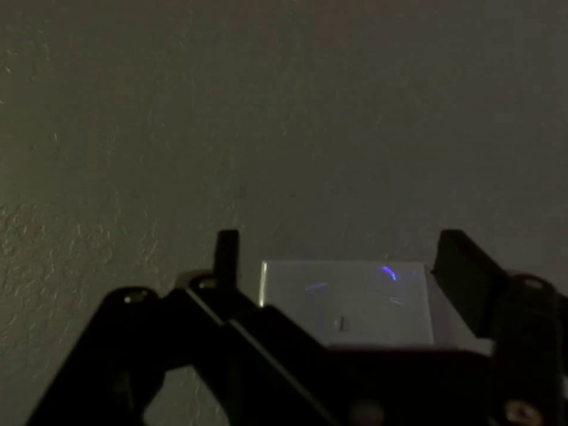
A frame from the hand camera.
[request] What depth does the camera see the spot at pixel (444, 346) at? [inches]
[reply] Maybe 7.8 in.
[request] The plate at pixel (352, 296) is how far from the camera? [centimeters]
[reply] Maybe 21.4 cm.
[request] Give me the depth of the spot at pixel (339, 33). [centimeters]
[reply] The spot at pixel (339, 33) sits about 30.8 cm away.
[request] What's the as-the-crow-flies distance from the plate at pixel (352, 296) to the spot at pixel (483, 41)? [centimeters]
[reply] roughly 19.3 cm
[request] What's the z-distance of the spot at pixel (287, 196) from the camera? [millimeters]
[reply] It's 246 mm away.
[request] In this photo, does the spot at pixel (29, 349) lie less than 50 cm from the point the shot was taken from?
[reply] yep
